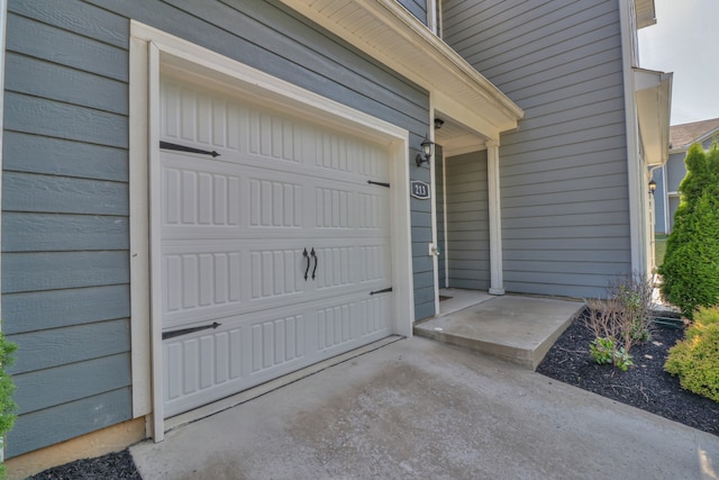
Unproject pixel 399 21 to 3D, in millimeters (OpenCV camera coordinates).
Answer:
(351, -1919, 2822)

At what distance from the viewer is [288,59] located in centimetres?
239

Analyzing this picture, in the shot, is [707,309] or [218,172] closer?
[218,172]

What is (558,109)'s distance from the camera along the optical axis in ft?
15.3

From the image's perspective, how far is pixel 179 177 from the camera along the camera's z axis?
6.57 feet

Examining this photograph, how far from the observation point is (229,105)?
2.25 metres

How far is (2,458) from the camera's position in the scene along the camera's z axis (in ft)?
4.35

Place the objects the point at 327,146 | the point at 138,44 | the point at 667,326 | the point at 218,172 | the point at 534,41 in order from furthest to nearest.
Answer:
the point at 534,41 > the point at 667,326 > the point at 327,146 > the point at 218,172 > the point at 138,44

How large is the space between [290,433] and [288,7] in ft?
9.48

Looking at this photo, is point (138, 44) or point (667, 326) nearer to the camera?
point (138, 44)

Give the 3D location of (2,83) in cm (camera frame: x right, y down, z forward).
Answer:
(-148, -65, 133)

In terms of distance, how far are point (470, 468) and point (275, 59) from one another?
2.77m

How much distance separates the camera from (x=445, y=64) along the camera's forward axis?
136 inches

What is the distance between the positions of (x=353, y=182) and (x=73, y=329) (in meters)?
2.30

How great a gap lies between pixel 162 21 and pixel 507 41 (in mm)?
5087

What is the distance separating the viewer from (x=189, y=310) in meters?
2.03

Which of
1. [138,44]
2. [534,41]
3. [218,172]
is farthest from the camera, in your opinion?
[534,41]

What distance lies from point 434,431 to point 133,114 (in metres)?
2.38

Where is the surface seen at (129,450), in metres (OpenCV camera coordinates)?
(-1.18, 1.07, 1.64)

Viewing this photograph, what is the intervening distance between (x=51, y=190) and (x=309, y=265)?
65.7 inches

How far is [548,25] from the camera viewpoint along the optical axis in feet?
15.4

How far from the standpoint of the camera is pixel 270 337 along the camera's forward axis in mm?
2461

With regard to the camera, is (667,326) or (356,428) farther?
(667,326)
